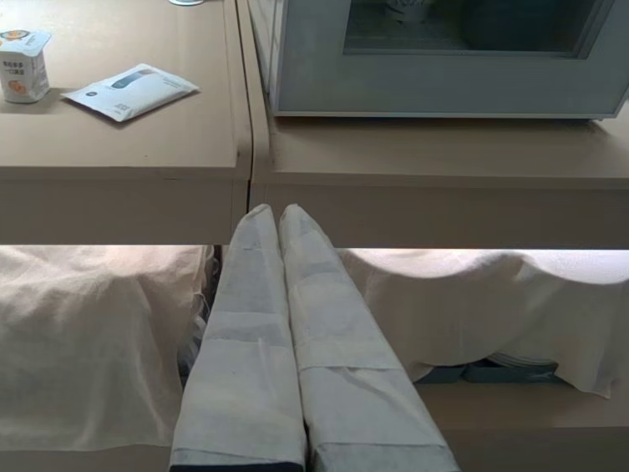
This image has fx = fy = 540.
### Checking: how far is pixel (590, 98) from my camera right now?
Depth: 24.8 in.

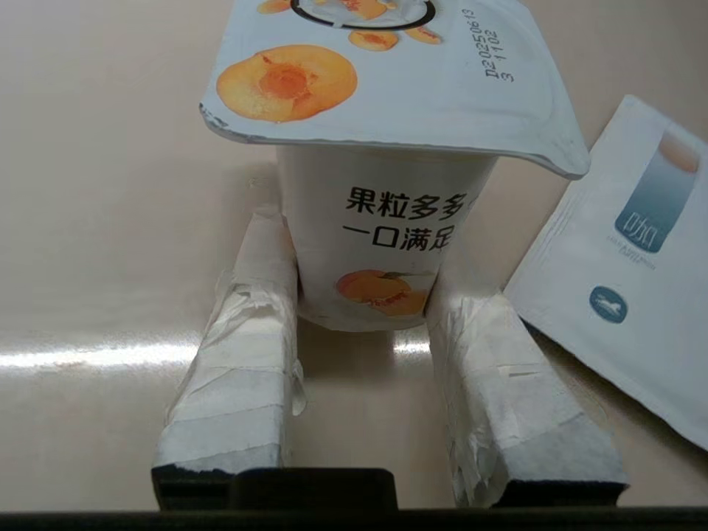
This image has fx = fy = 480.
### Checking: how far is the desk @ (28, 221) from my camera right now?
Depth: 5.2 in.

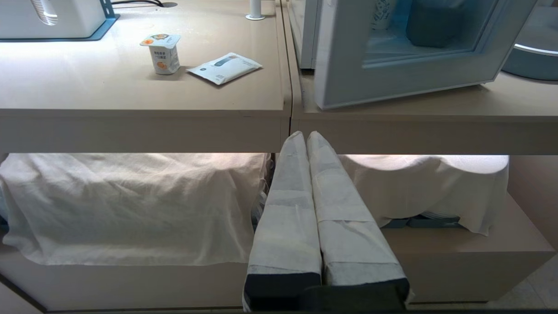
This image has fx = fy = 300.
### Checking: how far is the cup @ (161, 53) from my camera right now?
Depth: 21.8 in.

